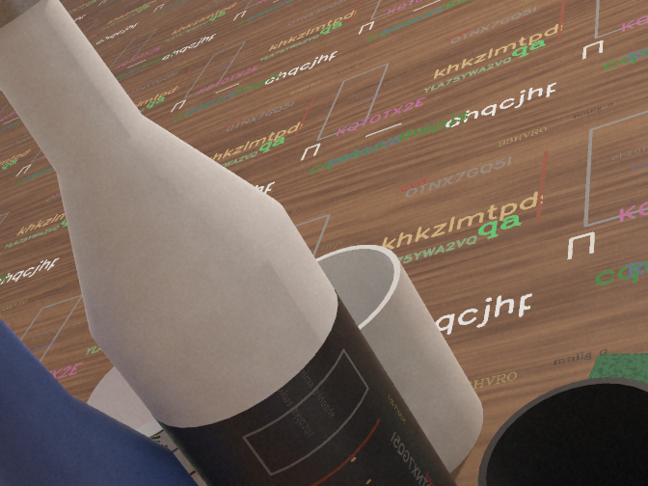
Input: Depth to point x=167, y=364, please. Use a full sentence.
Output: From the look of it, point x=167, y=364 is 320 millimeters from the camera.
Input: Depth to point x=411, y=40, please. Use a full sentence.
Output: From the look of it, point x=411, y=40 is 969 millimeters from the camera.
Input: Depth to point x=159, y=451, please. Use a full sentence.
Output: From the look of it, point x=159, y=451 is 344 millimeters from the camera.
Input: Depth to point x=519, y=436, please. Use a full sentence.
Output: From the look of it, point x=519, y=436 is 377 millimeters from the camera.
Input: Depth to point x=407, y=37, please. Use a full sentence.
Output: From the look of it, point x=407, y=37 is 982 millimeters from the camera.
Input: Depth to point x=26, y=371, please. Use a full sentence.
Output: From the look of it, point x=26, y=371 is 312 millimeters from the camera.
